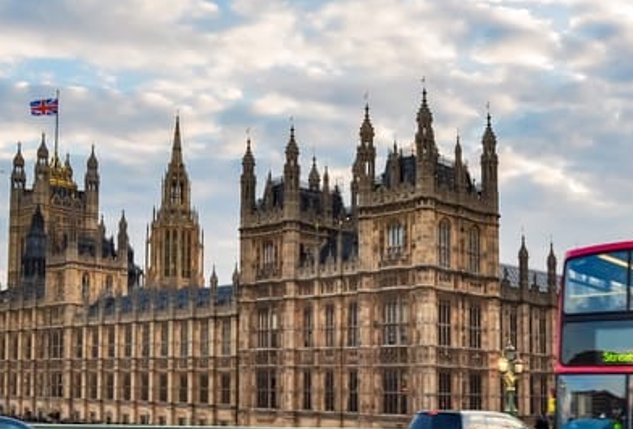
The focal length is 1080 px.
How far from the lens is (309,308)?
65843mm

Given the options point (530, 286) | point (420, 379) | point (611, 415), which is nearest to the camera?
point (611, 415)

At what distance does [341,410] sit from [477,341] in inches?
346

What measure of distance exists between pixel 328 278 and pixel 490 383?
11243mm

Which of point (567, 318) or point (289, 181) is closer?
point (567, 318)

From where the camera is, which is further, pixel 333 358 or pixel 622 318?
pixel 333 358

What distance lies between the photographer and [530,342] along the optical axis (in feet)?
218

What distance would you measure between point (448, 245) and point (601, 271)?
144ft

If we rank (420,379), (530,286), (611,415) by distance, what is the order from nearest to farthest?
(611,415), (420,379), (530,286)

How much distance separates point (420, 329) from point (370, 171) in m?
9.59

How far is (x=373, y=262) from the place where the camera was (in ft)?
202

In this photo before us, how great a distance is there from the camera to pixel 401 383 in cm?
5981

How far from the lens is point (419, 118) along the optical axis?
60.1 meters

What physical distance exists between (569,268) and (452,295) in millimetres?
43393

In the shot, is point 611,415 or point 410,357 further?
point 410,357

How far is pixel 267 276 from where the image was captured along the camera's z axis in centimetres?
6863

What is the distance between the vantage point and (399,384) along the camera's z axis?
59939mm

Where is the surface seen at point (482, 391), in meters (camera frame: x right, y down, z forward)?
(9.35, 9.98, 61.22)

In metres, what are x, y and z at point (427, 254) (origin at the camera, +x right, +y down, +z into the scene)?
(6.01, 2.15, 58.69)

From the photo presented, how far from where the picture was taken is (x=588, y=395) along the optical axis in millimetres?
16177

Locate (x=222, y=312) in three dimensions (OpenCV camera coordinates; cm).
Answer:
(-663, 688, 7690)

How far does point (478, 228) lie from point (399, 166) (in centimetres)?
591

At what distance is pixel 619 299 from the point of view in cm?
1602
